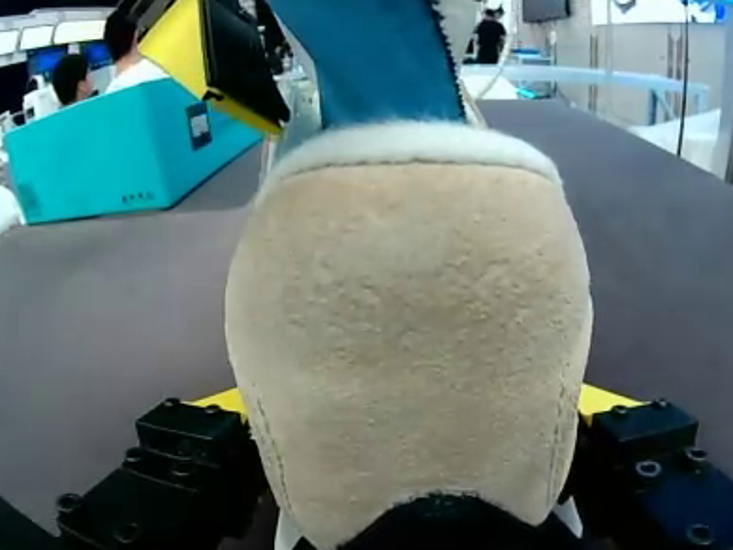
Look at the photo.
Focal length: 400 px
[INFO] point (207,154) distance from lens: 0.472 m
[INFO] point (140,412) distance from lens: 0.160 m
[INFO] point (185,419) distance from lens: 0.076 m
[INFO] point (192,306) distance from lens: 0.233 m
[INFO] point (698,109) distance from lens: 1.684 m
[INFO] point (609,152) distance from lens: 0.430 m
